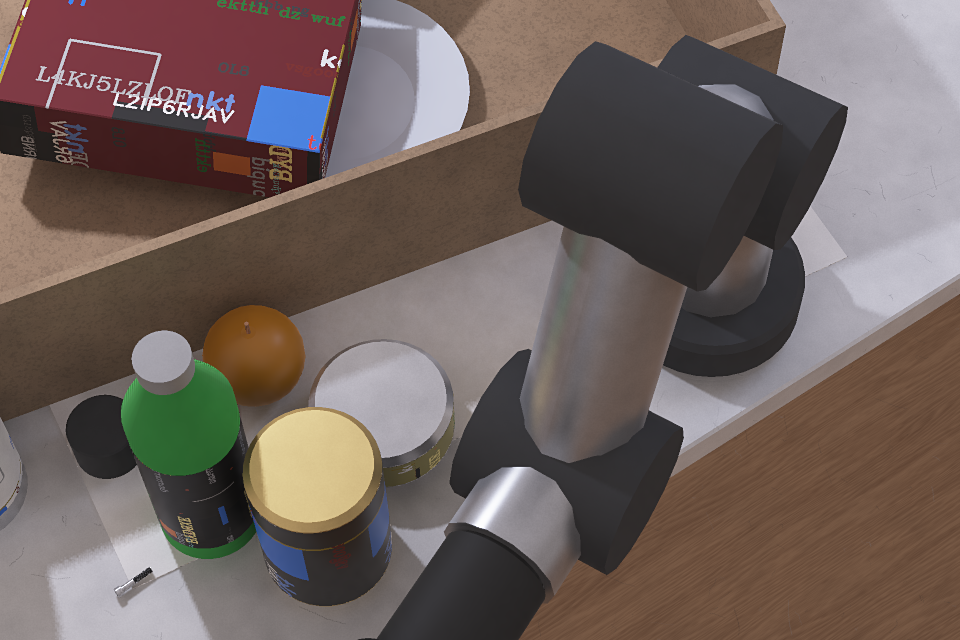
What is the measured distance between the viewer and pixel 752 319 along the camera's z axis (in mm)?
1138

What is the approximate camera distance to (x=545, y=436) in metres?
0.97

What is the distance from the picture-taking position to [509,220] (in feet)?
3.92

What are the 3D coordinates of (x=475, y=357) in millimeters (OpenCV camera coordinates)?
(-3, 23, 1168)

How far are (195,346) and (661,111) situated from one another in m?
0.41

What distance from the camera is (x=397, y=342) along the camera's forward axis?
1.13m

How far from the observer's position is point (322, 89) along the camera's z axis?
1.18m

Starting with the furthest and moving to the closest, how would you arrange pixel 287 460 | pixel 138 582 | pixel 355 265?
pixel 355 265 → pixel 138 582 → pixel 287 460

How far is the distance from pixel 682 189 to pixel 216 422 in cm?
28.9

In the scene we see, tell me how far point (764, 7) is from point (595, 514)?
35.7 centimetres

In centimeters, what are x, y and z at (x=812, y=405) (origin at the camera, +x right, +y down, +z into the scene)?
(33.9, 8.7, 194.6)

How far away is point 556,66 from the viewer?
127.6cm

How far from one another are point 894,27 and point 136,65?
507mm

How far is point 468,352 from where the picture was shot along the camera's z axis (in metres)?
1.17

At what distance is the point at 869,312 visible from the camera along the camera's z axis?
1.18m

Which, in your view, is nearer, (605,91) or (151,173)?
(605,91)

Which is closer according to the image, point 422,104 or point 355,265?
point 355,265
